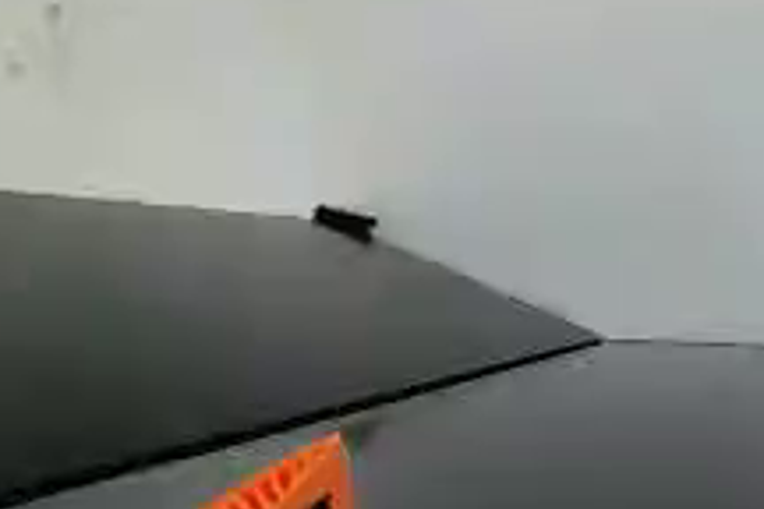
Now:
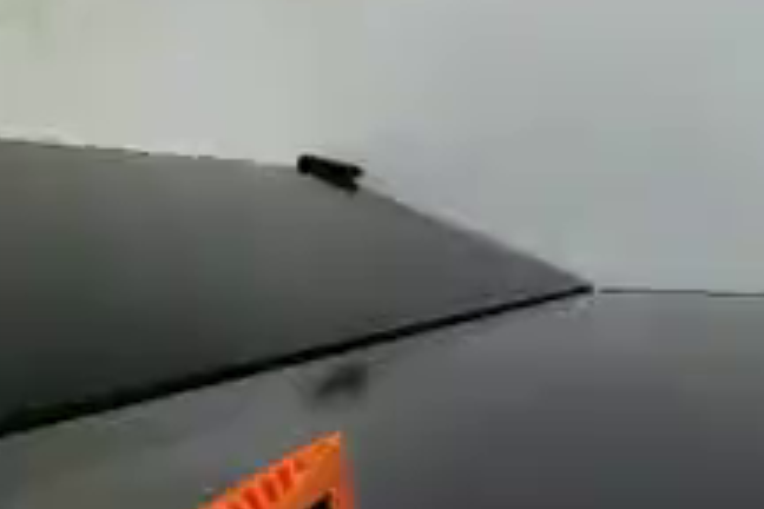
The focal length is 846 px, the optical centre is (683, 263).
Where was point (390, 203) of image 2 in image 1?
[404, 255]
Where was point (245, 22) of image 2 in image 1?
[265, 77]
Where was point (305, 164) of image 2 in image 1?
[321, 215]
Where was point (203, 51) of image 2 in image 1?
[223, 104]
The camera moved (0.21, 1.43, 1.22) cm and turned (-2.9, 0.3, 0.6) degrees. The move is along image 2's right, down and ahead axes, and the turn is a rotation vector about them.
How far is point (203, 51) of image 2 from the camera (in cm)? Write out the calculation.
In image 1: (223, 104)
Lens distortion: small
Corrected for the turn = (223, 104) rotated by (2.9, -0.3, -0.6) degrees = (210, 64)
Parallax in y = 64 - 51 = 13 px
Pixels from centre = 64 - 263 = -199 px
Depth = (focal length * move down - pixels from centre * move ahead) / parallax = (846 * 1.43 - (-199) * 1.22) / 13 = (1209.78 - (-242.78)) / 13 = 1452.56 / 13 = 111.7 cm
